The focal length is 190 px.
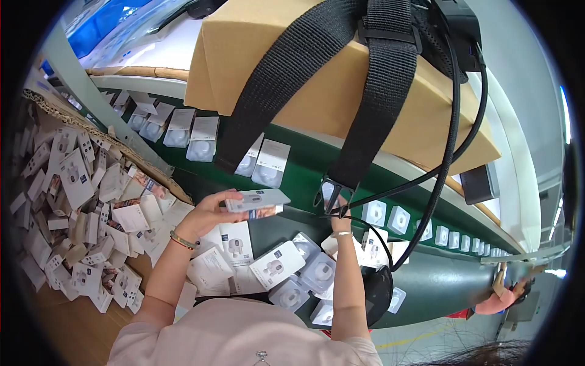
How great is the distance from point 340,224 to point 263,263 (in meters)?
0.22

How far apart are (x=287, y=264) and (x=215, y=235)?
0.21 m

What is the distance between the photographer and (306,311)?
0.49 m

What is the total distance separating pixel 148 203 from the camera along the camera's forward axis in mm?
383

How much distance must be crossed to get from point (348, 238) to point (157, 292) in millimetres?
437

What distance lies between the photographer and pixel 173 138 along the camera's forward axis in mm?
546

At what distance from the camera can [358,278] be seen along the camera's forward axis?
1.206 ft

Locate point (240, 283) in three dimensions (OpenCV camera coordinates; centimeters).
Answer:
(-13.9, 27.3, 45.2)

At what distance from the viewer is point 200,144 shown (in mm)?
549

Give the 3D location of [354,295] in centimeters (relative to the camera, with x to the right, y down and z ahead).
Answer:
(14.0, 24.3, 34.6)

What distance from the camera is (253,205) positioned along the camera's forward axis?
1.260 feet

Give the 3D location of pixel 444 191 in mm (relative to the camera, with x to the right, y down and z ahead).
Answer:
(220, 10, 202)

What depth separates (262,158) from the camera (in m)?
0.57

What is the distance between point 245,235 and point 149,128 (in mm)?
521

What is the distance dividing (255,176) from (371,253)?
453 millimetres

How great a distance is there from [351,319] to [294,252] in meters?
0.24

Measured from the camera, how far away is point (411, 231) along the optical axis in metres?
0.65

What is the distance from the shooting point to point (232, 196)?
15.65 inches
